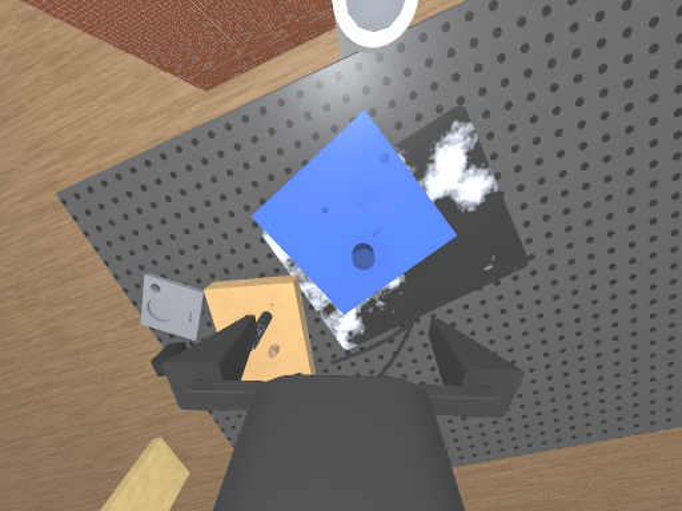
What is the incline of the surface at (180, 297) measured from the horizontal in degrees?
0

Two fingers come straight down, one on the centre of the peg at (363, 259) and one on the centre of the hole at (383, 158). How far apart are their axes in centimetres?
12.4

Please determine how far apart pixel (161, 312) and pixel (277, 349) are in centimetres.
21.1

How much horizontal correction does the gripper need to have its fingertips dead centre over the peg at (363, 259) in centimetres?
3.1

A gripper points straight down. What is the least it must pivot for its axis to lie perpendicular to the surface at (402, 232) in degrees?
0

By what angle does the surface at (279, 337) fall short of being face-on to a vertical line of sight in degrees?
1

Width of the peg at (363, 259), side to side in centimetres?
2.9

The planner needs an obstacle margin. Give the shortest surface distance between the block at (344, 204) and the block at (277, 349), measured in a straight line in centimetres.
2.1

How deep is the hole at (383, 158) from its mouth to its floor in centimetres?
1.0

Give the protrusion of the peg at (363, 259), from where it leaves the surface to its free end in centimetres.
2.6

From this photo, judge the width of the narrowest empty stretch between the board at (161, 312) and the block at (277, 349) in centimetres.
1.7

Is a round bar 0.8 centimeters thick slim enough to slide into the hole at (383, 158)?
yes

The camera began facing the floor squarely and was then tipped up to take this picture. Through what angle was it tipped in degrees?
20

